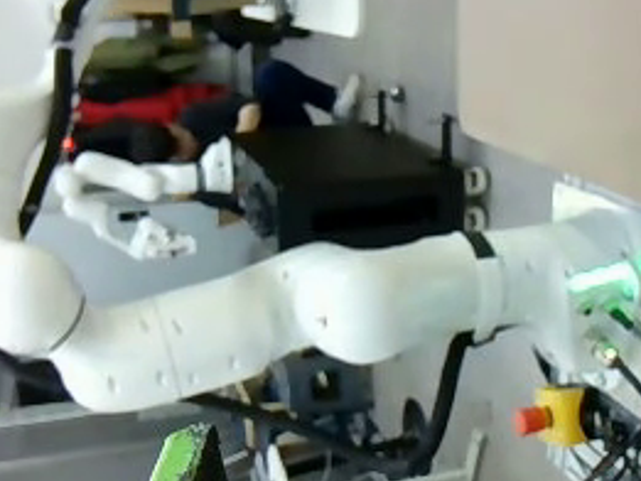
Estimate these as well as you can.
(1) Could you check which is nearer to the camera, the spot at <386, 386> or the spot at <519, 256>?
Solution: spot at <519, 256>
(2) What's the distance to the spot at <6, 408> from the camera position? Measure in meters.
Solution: 5.13
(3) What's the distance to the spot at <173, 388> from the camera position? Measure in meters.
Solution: 0.86
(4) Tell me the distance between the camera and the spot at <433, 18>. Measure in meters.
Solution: 3.15
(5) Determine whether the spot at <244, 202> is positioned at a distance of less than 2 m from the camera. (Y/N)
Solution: N
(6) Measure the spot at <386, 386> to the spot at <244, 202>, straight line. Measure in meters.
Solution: 1.29
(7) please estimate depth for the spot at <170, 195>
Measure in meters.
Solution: 3.43
